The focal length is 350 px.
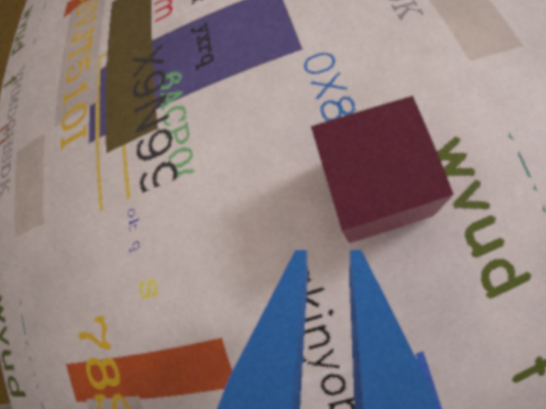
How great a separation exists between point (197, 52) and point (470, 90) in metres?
0.181

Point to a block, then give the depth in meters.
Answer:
[381, 168], 0.129 meters

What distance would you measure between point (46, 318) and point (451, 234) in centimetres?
27.3

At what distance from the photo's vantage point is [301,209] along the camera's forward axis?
0.594 feet

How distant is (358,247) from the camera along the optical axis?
0.554 feet

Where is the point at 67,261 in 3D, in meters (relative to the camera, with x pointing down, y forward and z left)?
(0.042, 0.218, 0.146)

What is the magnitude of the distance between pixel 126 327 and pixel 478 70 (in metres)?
0.263

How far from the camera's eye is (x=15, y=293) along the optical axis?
0.229m

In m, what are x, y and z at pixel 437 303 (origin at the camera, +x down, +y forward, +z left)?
(0.050, 0.152, -0.078)

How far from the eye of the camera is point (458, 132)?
0.546 ft

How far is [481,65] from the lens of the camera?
0.557ft

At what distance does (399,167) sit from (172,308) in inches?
5.64

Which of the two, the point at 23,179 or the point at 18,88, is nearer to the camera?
the point at 23,179

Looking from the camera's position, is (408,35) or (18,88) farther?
(18,88)

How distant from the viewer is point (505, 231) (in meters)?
0.149

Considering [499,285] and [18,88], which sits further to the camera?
[18,88]

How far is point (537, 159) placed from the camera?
15.0 cm

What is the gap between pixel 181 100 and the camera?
0.718ft
